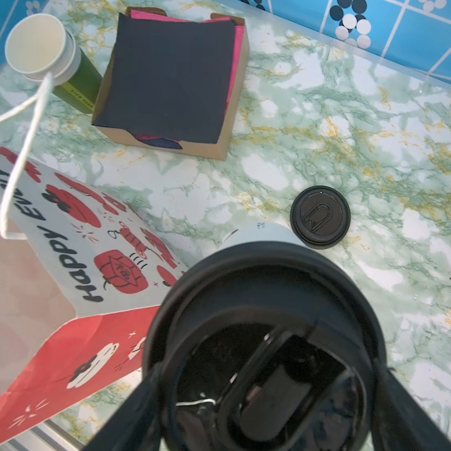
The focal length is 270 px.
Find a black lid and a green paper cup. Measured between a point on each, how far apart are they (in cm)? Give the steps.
Black lid: pixel (319, 208), depth ≈ 39.9 cm
Green paper cup: pixel (41, 48), depth ≈ 37.6 cm
Difference in the image plane ≈ 43.9 cm
Depth difference = 39.9 - 37.6 = 2.3 cm
Straight-line distance = √(difference in the image plane² + depth difference²) = √(43.9² + 2.3²) = 44.0 cm
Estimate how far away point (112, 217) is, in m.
0.302
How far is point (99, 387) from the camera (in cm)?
25.6
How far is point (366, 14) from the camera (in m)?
0.443
